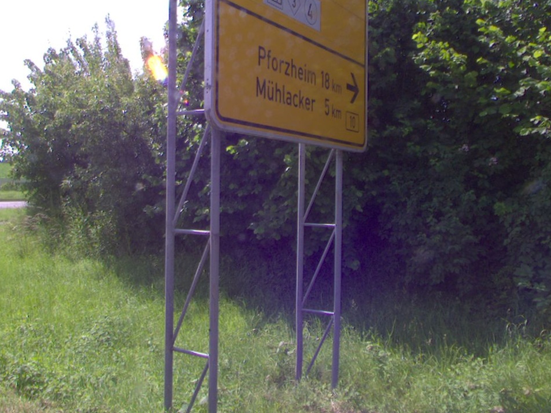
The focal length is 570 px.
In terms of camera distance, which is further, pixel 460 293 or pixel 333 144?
pixel 460 293

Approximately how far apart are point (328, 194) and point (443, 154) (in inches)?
61.0

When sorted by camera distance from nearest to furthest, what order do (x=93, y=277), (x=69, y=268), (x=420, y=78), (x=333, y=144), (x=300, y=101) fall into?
(x=300, y=101) < (x=333, y=144) < (x=420, y=78) < (x=93, y=277) < (x=69, y=268)

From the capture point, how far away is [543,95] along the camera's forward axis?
7254 millimetres

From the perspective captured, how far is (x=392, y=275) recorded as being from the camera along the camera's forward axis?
26.4ft

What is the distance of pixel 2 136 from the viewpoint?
14.7m

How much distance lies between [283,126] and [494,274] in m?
4.61

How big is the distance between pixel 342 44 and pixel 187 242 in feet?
20.7

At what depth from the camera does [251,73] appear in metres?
3.98

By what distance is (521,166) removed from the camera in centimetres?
756

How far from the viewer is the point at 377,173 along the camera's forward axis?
8090mm

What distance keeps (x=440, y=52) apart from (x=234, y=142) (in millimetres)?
3273

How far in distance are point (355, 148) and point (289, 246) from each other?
4.10m

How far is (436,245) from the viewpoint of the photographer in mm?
7125

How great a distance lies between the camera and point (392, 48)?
789cm

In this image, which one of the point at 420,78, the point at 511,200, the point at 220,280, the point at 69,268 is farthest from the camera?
the point at 69,268

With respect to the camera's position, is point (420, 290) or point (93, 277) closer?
point (420, 290)

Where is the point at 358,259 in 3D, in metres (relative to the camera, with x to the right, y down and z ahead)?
(1.15, 0.71, 8.15)

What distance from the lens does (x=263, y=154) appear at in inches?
307

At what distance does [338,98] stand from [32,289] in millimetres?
6116

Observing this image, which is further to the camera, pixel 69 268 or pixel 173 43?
pixel 69 268

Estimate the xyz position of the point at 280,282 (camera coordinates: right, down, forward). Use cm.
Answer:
(5, 107, 844)

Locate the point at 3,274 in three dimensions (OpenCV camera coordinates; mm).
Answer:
(-4774, 1153, 9619)
